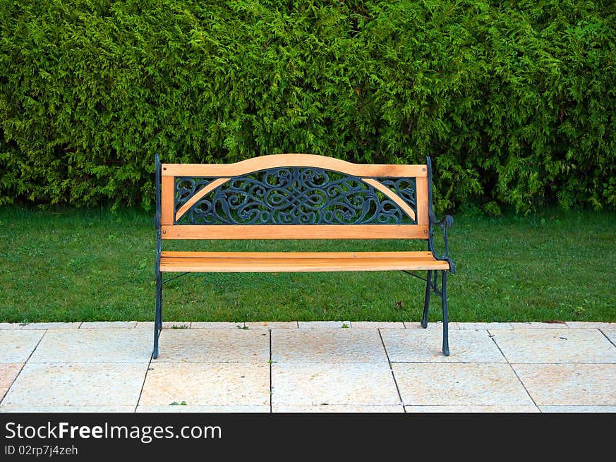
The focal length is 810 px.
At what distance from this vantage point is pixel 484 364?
3.98 m

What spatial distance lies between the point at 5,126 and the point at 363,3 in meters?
3.34

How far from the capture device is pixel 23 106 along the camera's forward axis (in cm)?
712

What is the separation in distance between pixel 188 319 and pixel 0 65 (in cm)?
361

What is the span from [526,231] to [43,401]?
4924 mm

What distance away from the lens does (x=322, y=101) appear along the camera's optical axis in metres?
7.05

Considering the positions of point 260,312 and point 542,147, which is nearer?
point 260,312

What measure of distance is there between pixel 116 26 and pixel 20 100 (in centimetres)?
110

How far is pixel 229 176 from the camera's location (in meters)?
4.25

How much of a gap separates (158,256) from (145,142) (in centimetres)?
337

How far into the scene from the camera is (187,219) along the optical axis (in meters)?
7.53

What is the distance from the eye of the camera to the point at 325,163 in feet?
14.0

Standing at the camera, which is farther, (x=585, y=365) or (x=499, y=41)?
(x=499, y=41)

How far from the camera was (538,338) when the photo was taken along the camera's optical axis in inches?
173

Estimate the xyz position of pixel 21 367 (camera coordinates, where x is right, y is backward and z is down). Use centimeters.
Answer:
(-136, -385, 65)

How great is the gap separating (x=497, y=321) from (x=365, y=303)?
0.84 metres

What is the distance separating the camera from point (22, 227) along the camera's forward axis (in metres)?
7.19

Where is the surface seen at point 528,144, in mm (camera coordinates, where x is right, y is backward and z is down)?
(1978, -7263, -777)

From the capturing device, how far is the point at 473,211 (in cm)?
763

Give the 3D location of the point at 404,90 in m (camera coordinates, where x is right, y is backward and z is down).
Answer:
(0.83, -6.95, -1.20)
